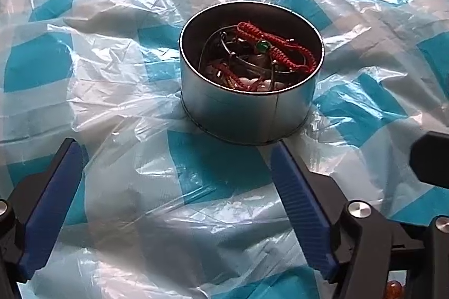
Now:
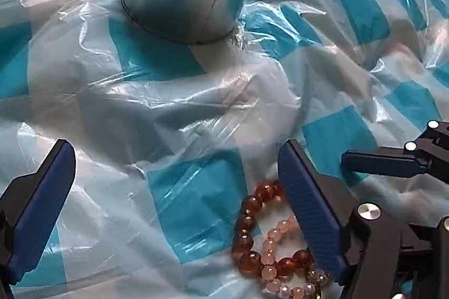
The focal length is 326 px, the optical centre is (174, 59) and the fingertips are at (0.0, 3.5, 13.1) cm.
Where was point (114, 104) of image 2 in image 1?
[173, 232]
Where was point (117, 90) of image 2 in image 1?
[176, 216]
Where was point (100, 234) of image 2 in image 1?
out of view
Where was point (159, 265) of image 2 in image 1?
out of view
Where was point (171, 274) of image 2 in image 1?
out of view
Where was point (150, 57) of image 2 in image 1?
[214, 170]
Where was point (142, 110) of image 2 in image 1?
[204, 236]
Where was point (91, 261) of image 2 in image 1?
out of view
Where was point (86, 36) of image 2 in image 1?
[142, 159]
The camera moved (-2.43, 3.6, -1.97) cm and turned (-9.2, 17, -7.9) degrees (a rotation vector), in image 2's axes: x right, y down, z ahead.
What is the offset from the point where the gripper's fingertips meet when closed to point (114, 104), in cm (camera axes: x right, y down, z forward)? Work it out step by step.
Match in image 1: (173, 232)
Lens distortion: too large to triangulate
Depth by eye: about 17.6 cm
Right of the camera = (x - centre x) * depth / focal length = (114 - 174) * 17.6 / 326 = -3.2 cm
Down from the camera = (y - centre y) * depth / focal length = (104 - 59) * 17.6 / 326 = 2.4 cm
Offset = (right, down, depth) - fingertips = (-3.2, 2.4, 17.6) - (0.0, 3.5, 13.1) = (-3.2, -1.1, 4.5) cm
Is that point where the fingertips would close? no
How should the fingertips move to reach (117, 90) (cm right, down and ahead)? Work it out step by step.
Match in image 1: (176, 216)
Lens distortion: too large to triangulate
Depth by eye: about 17.9 cm
Right of the camera = (x - centre x) * depth / focal length = (117 - 174) * 17.9 / 326 = -3.1 cm
Down from the camera = (y - centre y) * depth / focal length = (90 - 59) * 17.9 / 326 = 1.7 cm
Offset = (right, down, depth) - fingertips = (-3.1, 1.7, 17.9) - (0.0, 3.5, 13.1) = (-3.1, -1.8, 4.8) cm
Is that point where the fingertips would close? no
